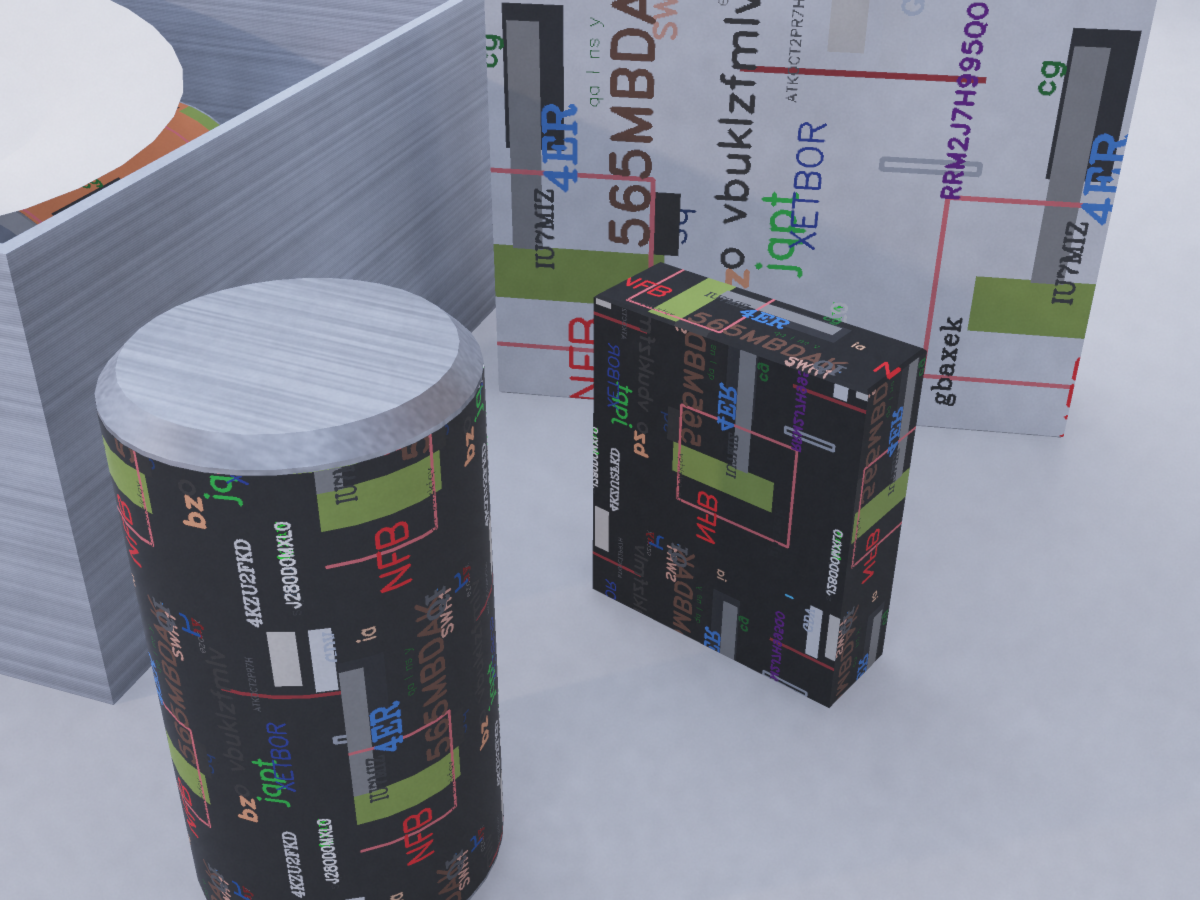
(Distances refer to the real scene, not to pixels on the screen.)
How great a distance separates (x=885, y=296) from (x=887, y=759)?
0.165 meters

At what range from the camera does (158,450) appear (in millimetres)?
214

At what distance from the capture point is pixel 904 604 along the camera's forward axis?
0.374m

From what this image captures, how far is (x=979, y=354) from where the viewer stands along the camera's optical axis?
43.8cm

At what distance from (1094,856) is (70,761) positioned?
0.234 m

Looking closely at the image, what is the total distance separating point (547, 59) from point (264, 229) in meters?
0.104

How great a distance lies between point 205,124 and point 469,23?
0.349 feet

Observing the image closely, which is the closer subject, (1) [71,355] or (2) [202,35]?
(1) [71,355]

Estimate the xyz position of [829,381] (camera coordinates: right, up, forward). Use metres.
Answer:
(0.050, 0.015, 0.296)

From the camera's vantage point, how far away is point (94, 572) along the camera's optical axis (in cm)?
32.1

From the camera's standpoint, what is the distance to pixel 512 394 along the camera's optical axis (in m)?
0.472

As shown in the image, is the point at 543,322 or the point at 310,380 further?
the point at 543,322

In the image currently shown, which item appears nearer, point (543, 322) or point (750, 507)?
point (750, 507)

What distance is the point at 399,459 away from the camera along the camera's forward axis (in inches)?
8.61

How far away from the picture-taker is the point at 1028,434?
1.477ft

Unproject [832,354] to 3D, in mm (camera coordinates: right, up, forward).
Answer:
(52, 21, 305)

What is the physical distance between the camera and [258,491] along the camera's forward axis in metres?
0.212
